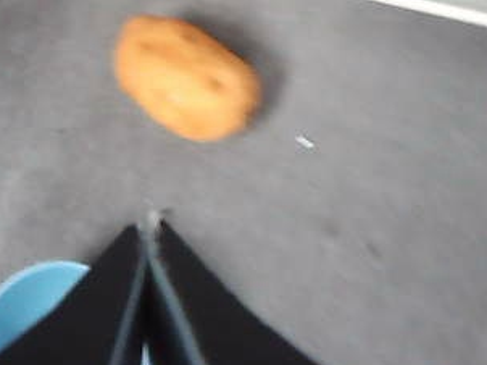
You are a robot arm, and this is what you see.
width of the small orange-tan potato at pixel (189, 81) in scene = 2.3 in
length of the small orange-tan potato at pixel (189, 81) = 3.6 in
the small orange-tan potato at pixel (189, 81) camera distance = 15.7 in
